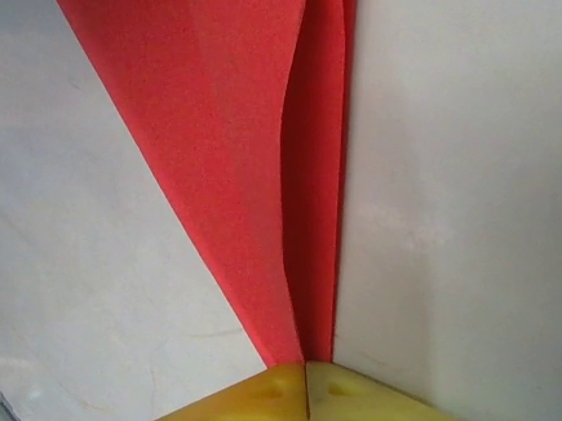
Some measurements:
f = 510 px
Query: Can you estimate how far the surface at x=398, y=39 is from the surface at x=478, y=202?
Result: about 2.4 centimetres
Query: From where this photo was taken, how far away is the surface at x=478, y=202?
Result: about 6.4 centimetres
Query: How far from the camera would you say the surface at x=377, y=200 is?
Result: about 7.5 centimetres
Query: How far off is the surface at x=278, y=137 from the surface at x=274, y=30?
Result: about 1.6 centimetres
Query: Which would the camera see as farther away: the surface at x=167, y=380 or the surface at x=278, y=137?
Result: the surface at x=167, y=380
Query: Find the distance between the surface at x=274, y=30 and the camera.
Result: about 7.4 centimetres
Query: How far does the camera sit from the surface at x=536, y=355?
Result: about 6.4 centimetres
